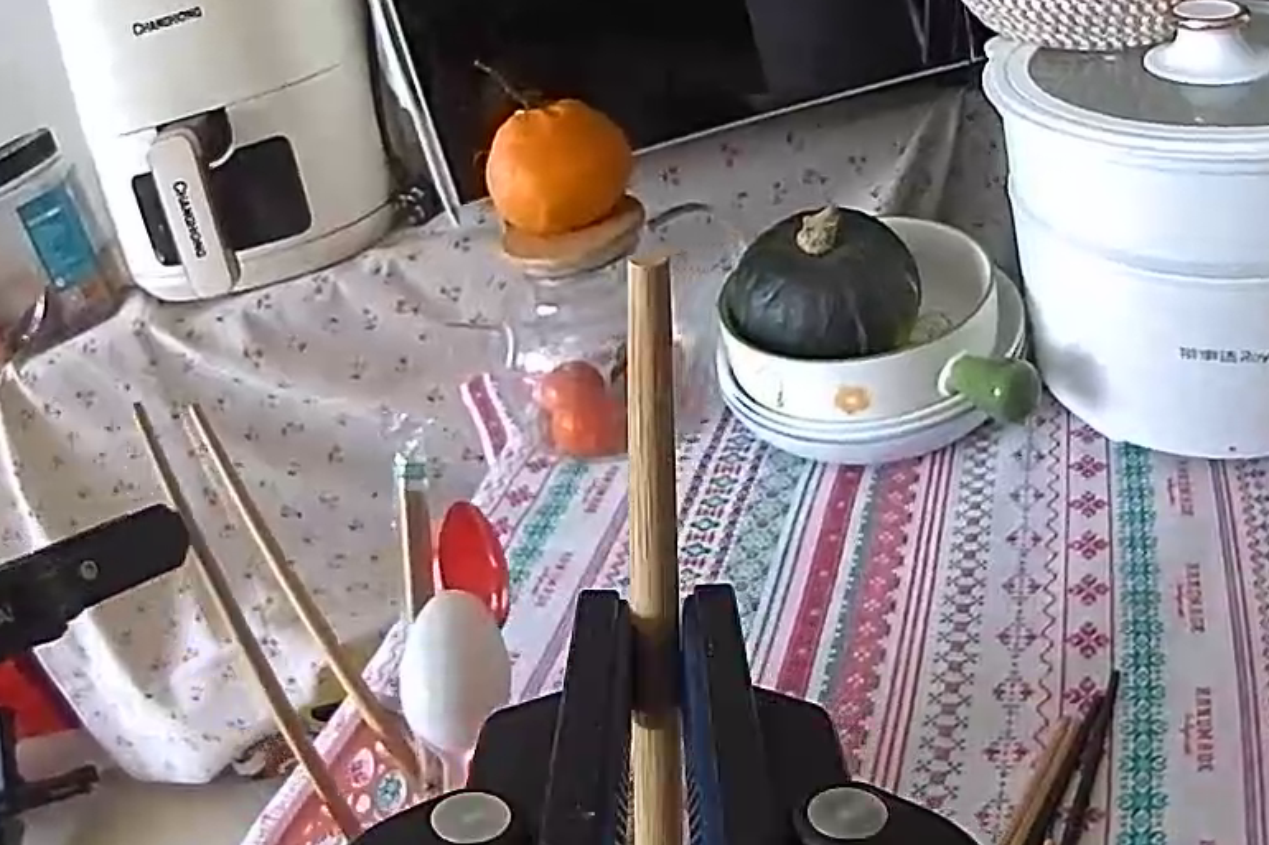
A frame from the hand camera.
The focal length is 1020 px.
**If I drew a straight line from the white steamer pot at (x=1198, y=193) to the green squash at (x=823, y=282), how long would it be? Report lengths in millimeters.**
They're about 195 mm apart.

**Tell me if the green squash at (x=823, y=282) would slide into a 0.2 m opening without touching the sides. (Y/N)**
Y

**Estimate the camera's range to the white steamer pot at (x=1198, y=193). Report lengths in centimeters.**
Roughly 36.9 cm.

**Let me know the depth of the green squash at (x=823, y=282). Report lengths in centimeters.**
Maybe 50.3 cm.

